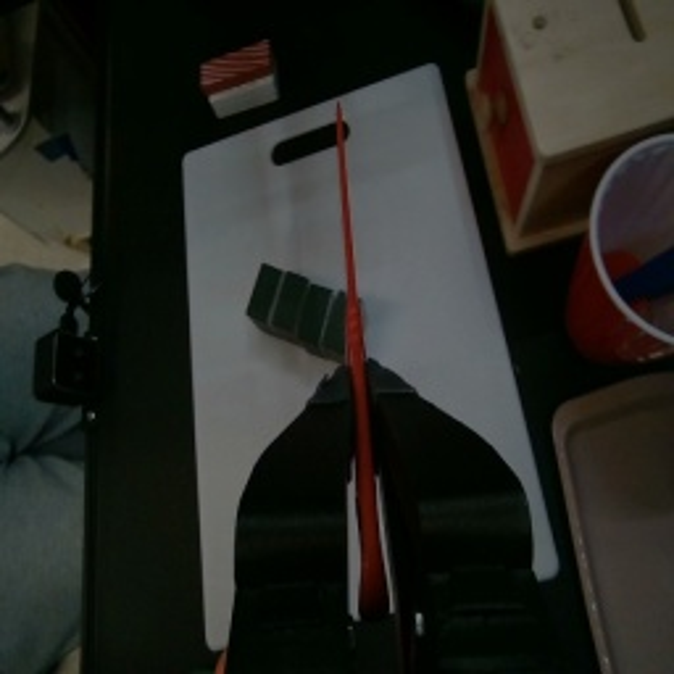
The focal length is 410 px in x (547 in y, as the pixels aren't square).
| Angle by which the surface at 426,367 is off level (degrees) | 0 |
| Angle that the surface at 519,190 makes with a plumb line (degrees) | 3 |
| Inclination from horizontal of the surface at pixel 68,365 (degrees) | 75 |
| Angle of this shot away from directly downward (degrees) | 21 |
